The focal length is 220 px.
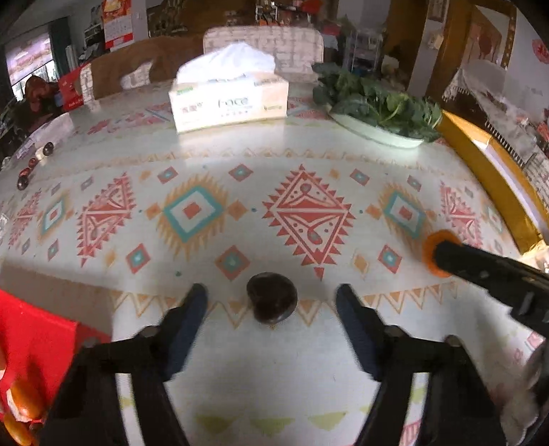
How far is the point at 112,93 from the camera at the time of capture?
0.515 meters

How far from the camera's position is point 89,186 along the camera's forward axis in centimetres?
17.7

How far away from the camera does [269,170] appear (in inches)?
7.68

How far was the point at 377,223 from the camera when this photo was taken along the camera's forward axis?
0.543ft

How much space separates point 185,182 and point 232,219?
0.063 metres

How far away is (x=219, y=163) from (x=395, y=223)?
0.548ft

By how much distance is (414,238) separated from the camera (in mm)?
159

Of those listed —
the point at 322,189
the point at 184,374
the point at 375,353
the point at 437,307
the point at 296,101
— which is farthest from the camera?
the point at 296,101

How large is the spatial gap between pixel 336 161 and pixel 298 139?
0.051 meters

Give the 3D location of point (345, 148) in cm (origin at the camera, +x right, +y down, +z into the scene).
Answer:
(8.0, -8.3, 22.9)

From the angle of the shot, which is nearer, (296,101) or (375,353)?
(375,353)

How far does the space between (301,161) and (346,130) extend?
0.105m

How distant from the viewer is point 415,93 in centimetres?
201.3

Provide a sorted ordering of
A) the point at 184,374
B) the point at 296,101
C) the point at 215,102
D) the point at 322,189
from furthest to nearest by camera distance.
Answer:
1. the point at 296,101
2. the point at 215,102
3. the point at 322,189
4. the point at 184,374

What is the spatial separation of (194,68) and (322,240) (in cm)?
24.6

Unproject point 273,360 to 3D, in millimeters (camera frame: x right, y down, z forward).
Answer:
(0, 74, 103)

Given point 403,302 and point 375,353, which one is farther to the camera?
point 403,302

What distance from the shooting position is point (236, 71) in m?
0.219

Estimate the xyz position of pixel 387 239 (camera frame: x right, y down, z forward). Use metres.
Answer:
(0.089, 0.013, 0.156)

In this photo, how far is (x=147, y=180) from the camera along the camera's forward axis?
0.182 meters

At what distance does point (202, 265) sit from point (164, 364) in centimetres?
8.1

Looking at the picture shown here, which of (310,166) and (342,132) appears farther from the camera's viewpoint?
(342,132)

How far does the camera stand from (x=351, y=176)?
19.9 centimetres
